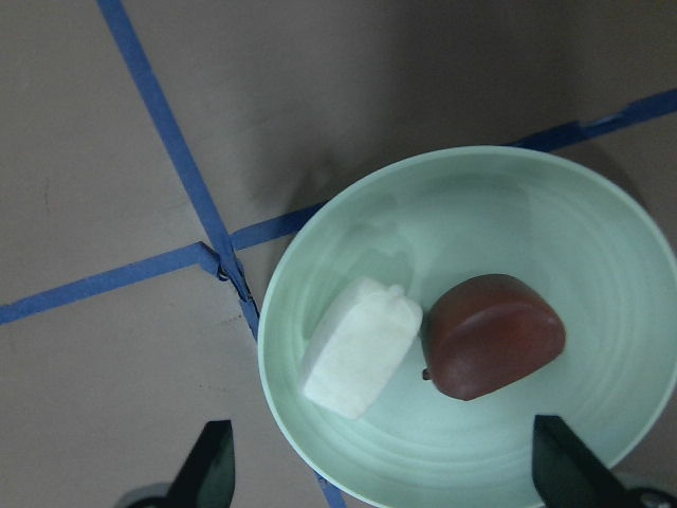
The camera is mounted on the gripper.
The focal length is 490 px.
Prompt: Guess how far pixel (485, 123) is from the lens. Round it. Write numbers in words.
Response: twenty-two centimetres

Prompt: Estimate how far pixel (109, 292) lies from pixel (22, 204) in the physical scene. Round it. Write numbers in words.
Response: six centimetres

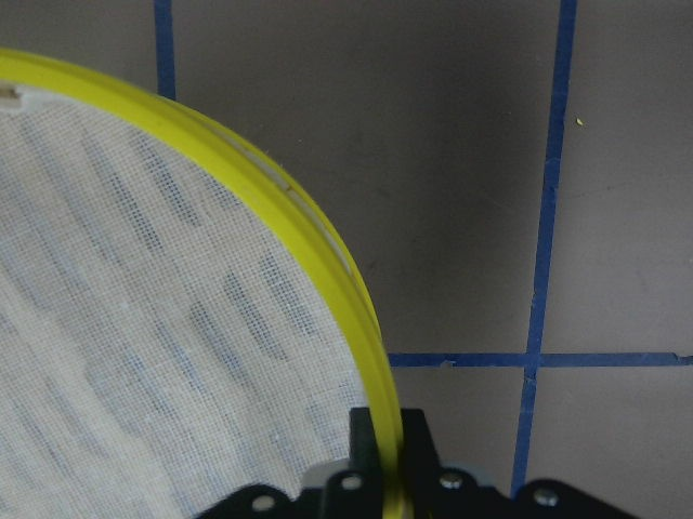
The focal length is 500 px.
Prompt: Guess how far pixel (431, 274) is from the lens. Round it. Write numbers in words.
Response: thirty-three centimetres

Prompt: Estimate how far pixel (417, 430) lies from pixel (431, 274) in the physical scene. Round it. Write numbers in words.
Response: twenty centimetres

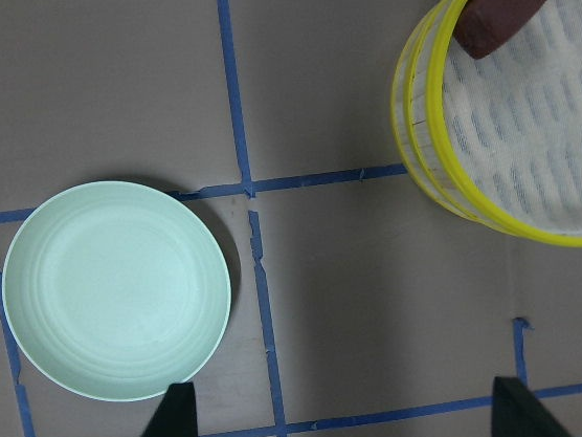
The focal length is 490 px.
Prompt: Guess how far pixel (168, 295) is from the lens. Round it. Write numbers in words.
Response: forty-six centimetres

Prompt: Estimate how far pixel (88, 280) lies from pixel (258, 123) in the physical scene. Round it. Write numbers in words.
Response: twenty-one centimetres

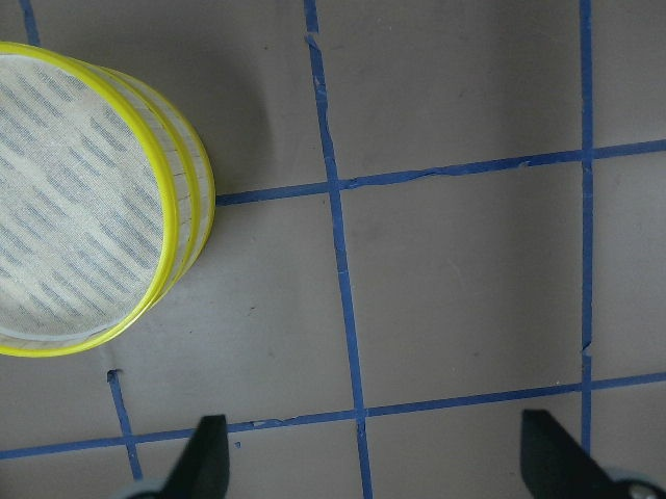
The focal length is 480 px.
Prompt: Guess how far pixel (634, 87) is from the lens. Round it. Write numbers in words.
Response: forty-three centimetres

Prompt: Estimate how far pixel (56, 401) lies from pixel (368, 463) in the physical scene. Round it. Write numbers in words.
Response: thirty-three centimetres

